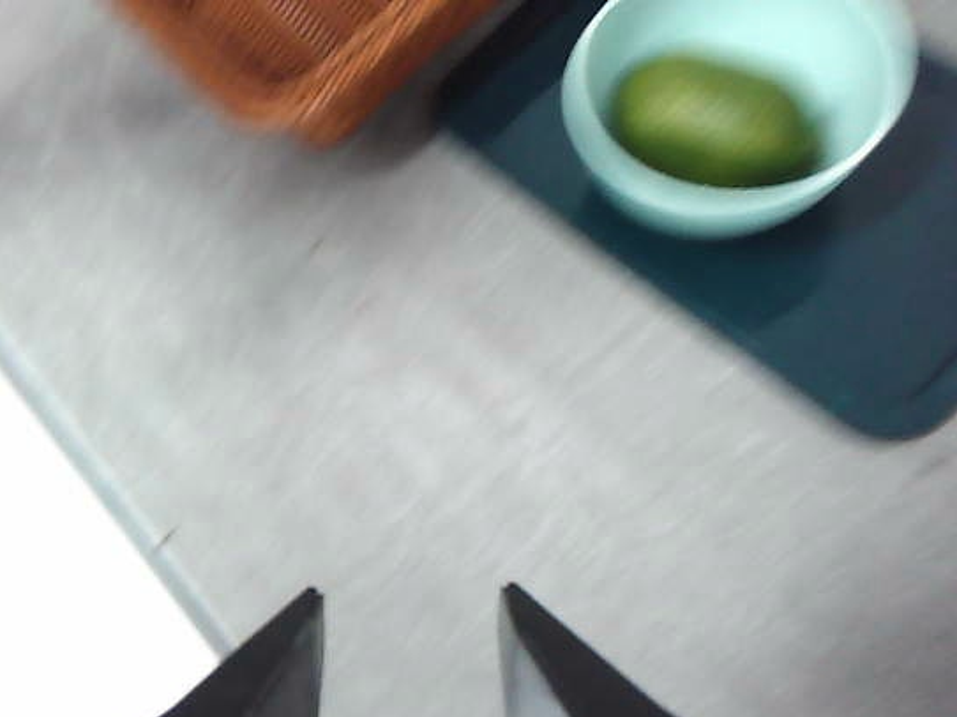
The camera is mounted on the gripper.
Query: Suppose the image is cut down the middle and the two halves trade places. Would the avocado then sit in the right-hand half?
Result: no
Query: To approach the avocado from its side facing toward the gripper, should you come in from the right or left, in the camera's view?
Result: left
